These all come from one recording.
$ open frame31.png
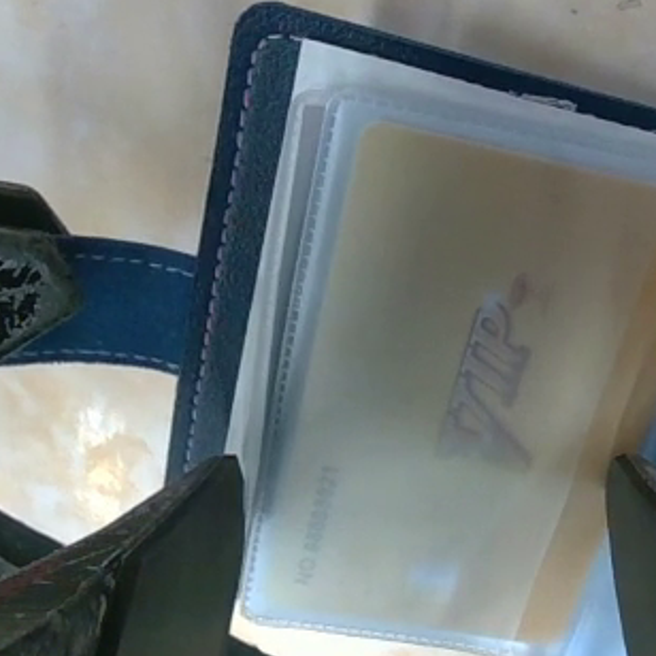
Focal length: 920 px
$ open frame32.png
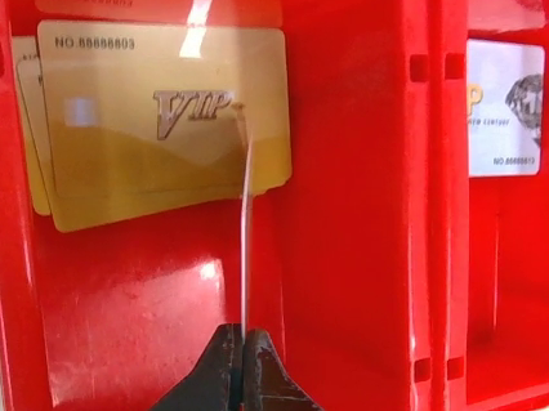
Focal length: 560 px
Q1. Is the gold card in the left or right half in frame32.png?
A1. left

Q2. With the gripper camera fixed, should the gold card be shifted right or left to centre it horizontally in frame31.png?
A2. left

